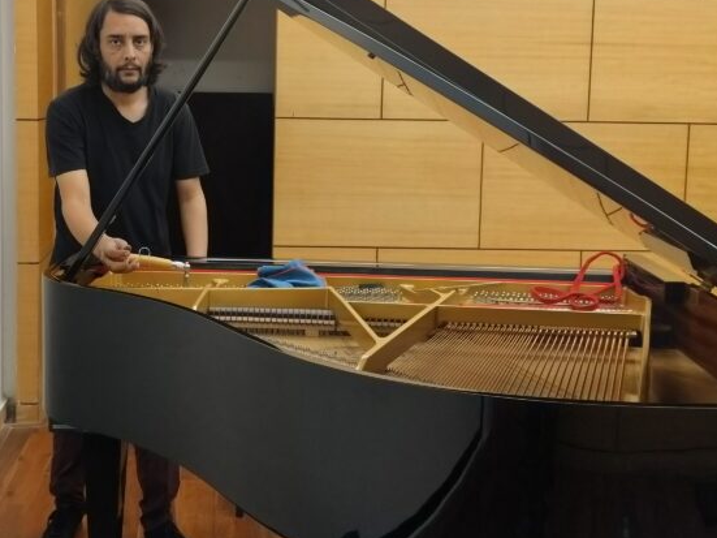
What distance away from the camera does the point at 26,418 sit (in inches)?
126

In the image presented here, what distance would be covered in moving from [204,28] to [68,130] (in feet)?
6.20

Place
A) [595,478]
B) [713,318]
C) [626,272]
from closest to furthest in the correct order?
[595,478], [713,318], [626,272]

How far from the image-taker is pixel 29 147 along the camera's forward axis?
298cm

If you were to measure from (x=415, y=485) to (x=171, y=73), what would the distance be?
10.1ft

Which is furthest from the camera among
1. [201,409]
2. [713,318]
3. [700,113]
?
[700,113]

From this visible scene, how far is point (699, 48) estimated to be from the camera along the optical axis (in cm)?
344

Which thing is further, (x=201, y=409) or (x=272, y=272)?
(x=272, y=272)

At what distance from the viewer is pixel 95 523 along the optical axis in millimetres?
2024

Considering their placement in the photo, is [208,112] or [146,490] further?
[208,112]

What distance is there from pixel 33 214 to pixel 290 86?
108cm

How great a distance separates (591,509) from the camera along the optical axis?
1.19 m

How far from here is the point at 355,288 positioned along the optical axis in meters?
2.13

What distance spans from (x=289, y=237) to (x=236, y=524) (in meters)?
1.15

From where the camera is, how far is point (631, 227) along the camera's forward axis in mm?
1619

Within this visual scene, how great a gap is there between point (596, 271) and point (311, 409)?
1.81m

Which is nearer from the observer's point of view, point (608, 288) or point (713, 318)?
point (713, 318)

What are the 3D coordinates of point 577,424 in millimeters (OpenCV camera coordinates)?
(278, 197, 1187)

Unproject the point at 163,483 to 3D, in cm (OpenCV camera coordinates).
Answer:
(-54, 58, 237)

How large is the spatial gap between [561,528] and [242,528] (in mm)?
1591

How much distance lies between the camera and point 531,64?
3.36 metres

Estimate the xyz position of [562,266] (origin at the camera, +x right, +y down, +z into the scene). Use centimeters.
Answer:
(78, -2, 351)

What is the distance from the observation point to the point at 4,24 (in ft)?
9.47
